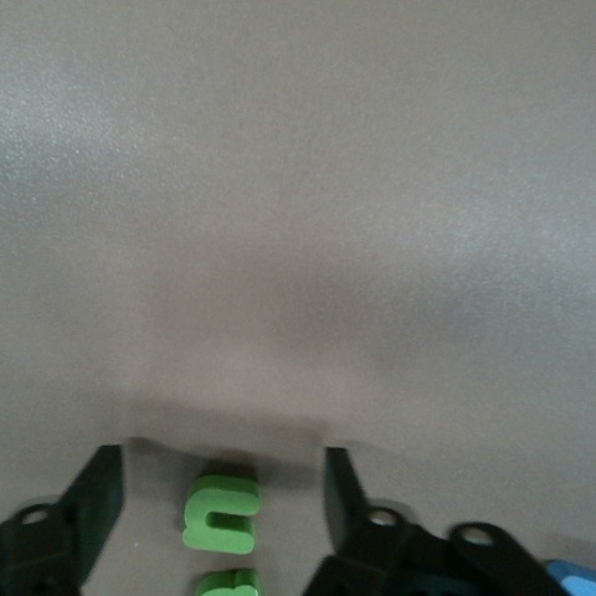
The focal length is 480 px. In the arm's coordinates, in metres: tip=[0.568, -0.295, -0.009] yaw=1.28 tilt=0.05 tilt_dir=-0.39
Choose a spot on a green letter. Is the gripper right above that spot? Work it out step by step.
Green letter: at (221, 513)
Where the gripper would land: (222, 485)
Offset right in the picture ≈ 0.000 m
Offset up in the picture ≈ -0.009 m
Picture right, in the arm's axes = (cos(yaw), sin(yaw)) = (cos(1.28), sin(1.28)) = (0.287, 0.958)
Picture up, in the arm's axes = (-sin(yaw), cos(yaw)) = (-0.958, 0.287)
Move = offset right × picture right + offset up × picture up = 0.000 × (0.287, 0.958) + (-0.009) × (-0.958, 0.287) = (0.009, -0.003) m
New position = tip + move = (0.568, -0.295) + (0.009, -0.003) = (0.577, -0.298) m
Length of the move = √(0.009² + (-0.003)²) = 0.009 m
Lined up (within 0.02 m)? 0.009 < 0.02, so yes
